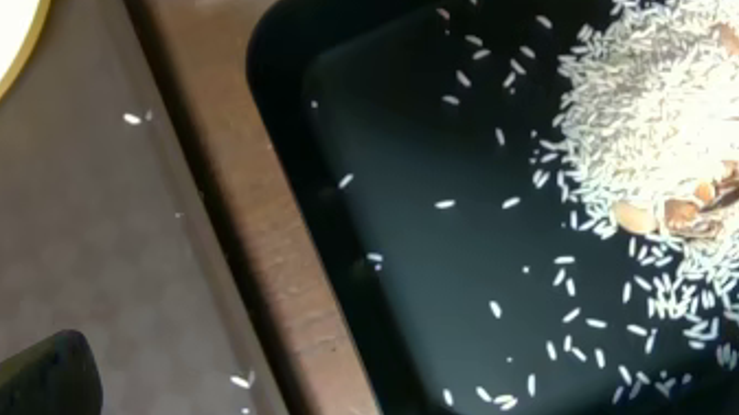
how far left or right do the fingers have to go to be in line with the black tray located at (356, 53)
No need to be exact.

Should be 3 centimetres left.

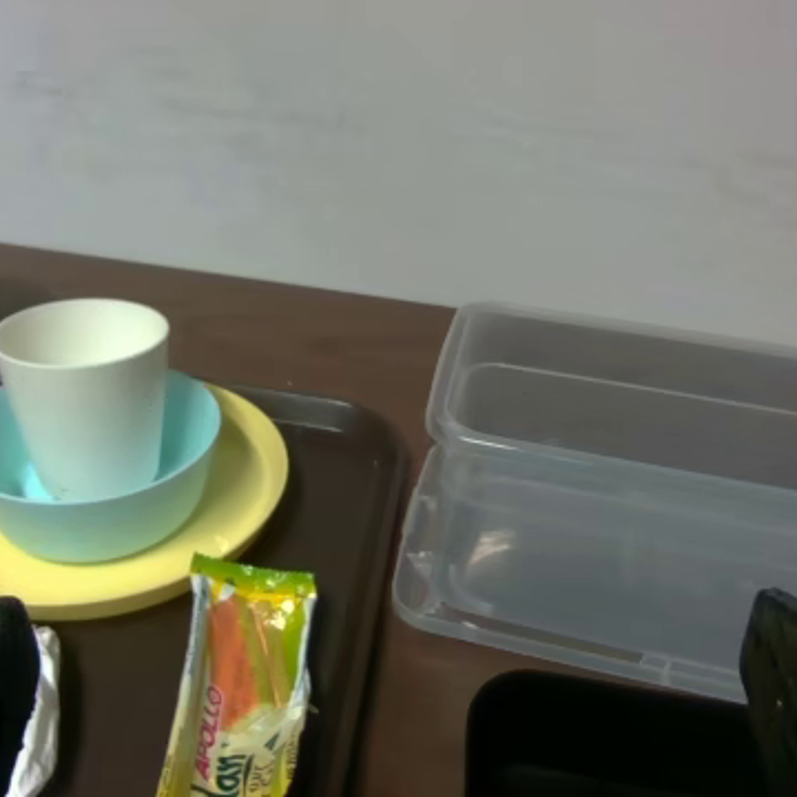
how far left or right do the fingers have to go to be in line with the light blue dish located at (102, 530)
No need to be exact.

Should be 12 centimetres left.

